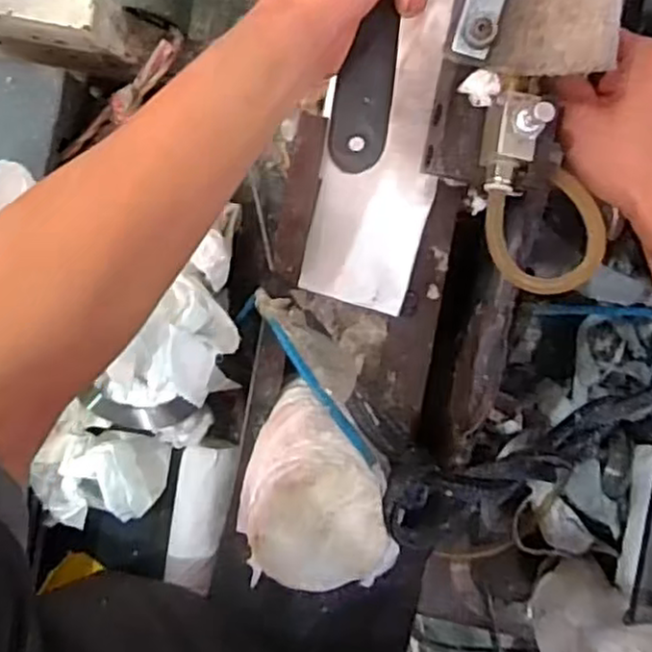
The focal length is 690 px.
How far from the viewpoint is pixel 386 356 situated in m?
0.460

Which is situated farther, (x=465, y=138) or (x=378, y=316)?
(x=378, y=316)

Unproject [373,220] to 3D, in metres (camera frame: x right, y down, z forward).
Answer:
(0.030, -0.068, 0.439)

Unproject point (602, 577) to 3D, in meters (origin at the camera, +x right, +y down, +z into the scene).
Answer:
(0.232, 0.210, 0.645)

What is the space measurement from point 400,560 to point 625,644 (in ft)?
0.623

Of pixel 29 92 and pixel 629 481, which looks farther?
pixel 629 481

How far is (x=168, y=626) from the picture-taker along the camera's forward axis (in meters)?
0.404

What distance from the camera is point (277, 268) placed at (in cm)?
44.0

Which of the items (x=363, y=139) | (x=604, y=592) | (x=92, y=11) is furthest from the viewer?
(x=604, y=592)

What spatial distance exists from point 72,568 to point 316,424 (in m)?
0.244

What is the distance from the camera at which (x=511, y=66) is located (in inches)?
14.47

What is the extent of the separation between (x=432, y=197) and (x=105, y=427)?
0.931 ft

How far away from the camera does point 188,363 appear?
453 mm

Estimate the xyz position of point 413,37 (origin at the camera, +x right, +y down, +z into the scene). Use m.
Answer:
(0.057, -0.186, 0.429)

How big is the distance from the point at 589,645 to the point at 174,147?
458 mm

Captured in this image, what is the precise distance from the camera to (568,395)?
0.647 meters

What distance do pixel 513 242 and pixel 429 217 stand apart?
5.4cm

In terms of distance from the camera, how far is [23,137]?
0.400 m

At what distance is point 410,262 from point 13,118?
26.7cm

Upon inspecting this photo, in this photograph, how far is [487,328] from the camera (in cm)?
44.8

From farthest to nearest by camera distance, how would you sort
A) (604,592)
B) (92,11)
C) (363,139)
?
(604,592)
(92,11)
(363,139)

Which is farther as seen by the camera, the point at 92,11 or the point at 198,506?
the point at 198,506

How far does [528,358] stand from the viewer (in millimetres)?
665
